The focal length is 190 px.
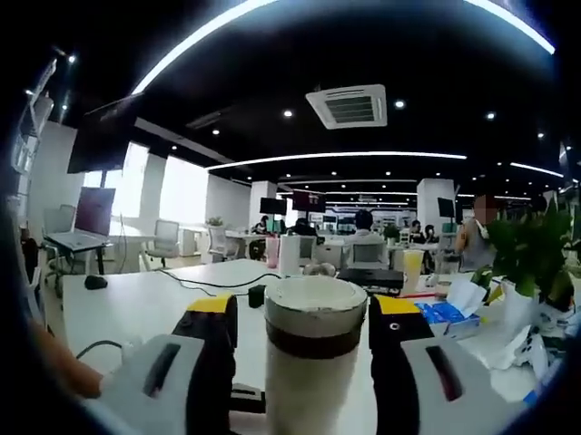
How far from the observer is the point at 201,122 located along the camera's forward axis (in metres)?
3.343

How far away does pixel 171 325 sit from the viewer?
1.028 ft

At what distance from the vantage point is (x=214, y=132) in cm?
382.9

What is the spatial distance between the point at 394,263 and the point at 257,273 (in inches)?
85.69

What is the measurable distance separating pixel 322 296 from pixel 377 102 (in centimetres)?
267.9

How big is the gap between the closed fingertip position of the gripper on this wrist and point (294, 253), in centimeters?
78.4

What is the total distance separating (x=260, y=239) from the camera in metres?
3.890

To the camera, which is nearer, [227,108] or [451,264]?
[451,264]

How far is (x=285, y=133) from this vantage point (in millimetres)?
3861

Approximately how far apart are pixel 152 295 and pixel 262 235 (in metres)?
3.778

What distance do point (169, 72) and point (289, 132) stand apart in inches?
106.63

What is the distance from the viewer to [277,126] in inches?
140.99

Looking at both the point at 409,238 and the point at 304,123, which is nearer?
the point at 409,238

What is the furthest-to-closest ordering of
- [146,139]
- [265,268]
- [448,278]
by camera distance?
[146,139] > [265,268] > [448,278]

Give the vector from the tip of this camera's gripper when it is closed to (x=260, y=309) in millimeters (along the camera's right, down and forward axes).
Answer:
(-132, 240, 385)

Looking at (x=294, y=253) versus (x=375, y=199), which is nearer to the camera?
(x=294, y=253)

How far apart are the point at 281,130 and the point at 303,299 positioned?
4023 mm

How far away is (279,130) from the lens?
12.166 feet

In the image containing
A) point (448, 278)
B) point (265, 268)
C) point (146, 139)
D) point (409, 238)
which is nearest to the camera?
point (448, 278)

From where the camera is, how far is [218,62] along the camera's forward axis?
1.790 meters

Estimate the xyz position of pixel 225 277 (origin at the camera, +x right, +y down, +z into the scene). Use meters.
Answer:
(-0.341, 0.303, 0.789)

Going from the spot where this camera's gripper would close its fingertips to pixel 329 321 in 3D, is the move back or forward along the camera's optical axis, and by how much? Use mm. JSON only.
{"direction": "back", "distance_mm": 49}

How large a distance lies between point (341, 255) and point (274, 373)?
272.1cm

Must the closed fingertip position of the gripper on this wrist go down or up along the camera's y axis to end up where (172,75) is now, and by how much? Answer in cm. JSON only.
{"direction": "up", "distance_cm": 209.7}

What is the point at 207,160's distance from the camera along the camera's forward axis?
526.2cm

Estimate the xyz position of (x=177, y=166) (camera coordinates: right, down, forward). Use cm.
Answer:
(-341.6, -125.9, 442.1)

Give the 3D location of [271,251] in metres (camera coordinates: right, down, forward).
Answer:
(-0.167, 0.235, 1.100)
